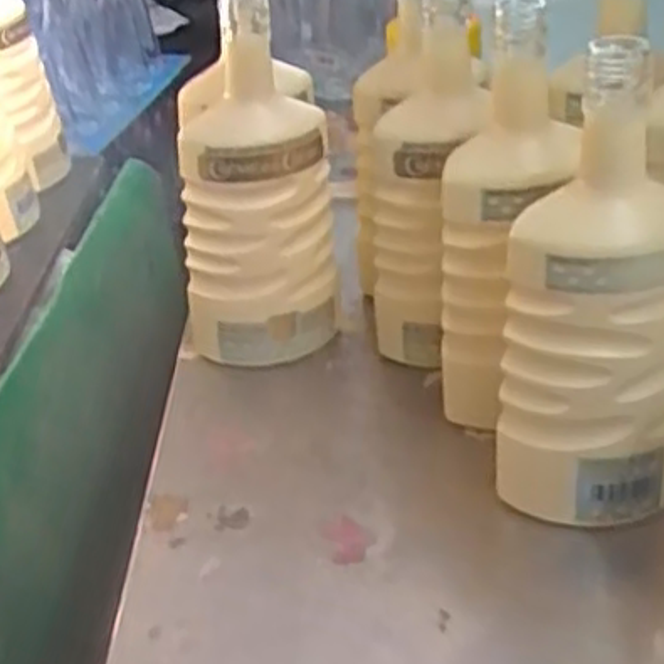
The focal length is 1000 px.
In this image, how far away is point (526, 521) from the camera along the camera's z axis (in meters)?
0.573

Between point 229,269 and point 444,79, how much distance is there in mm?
185

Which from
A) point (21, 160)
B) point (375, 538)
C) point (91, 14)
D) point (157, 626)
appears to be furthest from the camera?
point (91, 14)

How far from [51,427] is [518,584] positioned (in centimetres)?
39.5

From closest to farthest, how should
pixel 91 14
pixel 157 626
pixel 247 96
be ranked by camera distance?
pixel 157 626, pixel 247 96, pixel 91 14

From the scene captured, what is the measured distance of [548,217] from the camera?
1.623 ft

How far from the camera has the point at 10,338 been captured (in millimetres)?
763

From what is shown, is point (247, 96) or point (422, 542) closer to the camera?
point (422, 542)

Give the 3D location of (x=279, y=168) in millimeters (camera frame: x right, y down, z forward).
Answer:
(-33, -104, 635)

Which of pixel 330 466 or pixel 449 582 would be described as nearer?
pixel 449 582

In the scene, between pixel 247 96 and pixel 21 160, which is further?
pixel 21 160

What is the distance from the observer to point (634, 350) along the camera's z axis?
1.639ft

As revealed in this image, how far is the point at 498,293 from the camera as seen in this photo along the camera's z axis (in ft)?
1.910

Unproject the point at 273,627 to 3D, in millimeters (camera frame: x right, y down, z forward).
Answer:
(-30, 150, 513)

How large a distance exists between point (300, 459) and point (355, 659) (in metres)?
0.158

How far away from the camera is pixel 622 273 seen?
48.1 cm

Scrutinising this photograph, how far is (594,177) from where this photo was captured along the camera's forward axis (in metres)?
0.535

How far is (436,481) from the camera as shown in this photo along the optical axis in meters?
0.606

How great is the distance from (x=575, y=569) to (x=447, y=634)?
88 mm

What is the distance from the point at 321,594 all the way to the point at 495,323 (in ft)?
0.611

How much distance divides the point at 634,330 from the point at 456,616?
16.9 cm

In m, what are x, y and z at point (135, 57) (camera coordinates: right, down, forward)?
(-0.273, -0.381, 1.377)

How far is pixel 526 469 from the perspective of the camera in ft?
1.826
